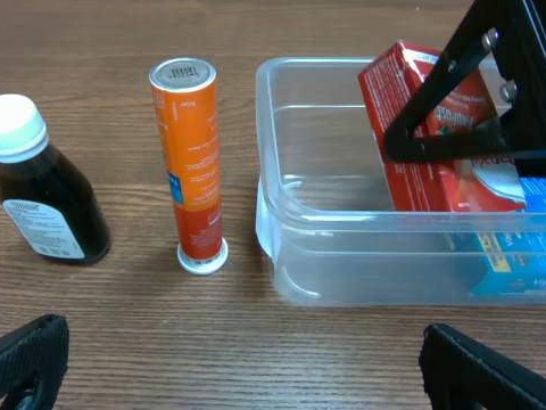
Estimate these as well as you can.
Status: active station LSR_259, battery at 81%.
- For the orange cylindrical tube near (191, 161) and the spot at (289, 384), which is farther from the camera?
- The spot at (289, 384).
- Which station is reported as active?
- The active station is LSR_259.
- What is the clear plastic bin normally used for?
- Storing or holding things
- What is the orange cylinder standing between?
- The dark bottle and the clear bin
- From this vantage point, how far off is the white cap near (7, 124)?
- 6.3 inches.
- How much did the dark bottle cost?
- Can't tell from the photo
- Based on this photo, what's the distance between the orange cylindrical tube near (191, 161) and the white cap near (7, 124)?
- 3.4 inches.
